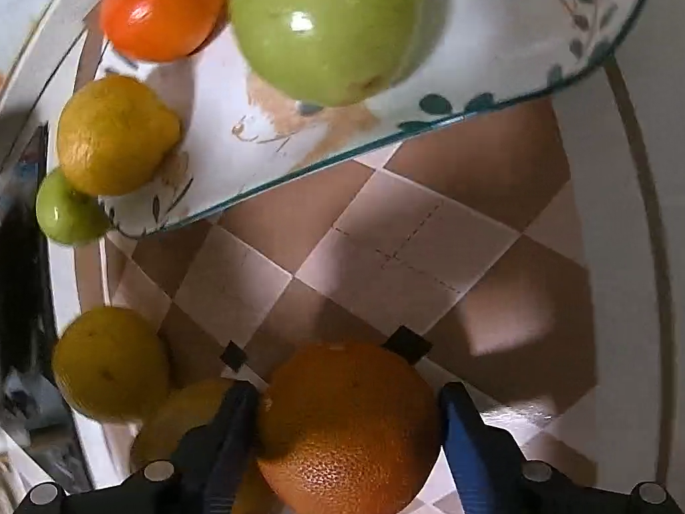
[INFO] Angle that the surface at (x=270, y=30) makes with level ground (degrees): 30 deg
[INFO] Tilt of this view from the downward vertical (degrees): 32 deg
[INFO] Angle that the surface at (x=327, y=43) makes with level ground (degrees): 49 deg
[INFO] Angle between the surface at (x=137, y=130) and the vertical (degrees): 4 deg
